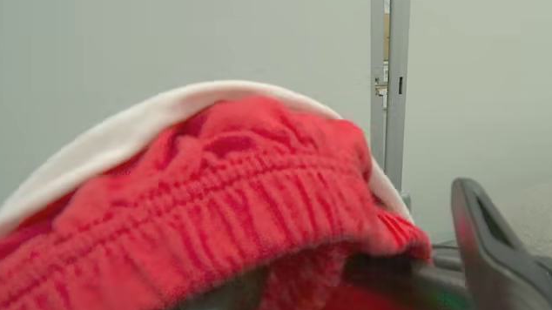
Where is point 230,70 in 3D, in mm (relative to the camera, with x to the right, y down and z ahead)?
(-71, -140, 741)

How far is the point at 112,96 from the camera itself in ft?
2.308

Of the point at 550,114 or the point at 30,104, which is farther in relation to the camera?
the point at 550,114

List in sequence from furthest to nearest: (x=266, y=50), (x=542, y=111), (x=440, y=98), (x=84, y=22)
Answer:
(x=542, y=111) > (x=440, y=98) > (x=266, y=50) > (x=84, y=22)

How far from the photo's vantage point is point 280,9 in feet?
2.421

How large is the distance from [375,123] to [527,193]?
1.076 ft

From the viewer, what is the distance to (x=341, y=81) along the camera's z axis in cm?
80.6

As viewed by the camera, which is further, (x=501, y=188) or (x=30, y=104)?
(x=501, y=188)

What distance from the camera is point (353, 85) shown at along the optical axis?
816mm

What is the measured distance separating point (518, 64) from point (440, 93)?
0.225 meters

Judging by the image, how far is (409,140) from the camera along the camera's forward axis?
88.5 cm

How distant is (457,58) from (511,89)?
0.605ft

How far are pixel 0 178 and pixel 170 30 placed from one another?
330mm

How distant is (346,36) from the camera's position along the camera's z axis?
785 mm

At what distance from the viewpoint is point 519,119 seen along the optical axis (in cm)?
96.3

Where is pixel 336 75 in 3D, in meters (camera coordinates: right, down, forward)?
(0.116, -0.150, 0.799)

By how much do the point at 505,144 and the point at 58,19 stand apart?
0.930 meters

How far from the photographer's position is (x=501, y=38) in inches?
34.76

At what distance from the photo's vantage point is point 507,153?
3.216 ft

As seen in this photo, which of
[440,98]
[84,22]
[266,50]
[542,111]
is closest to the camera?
[84,22]

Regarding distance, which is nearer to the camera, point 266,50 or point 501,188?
point 266,50

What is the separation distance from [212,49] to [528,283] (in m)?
0.697

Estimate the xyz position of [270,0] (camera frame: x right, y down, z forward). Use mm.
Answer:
(-6, -258, 730)
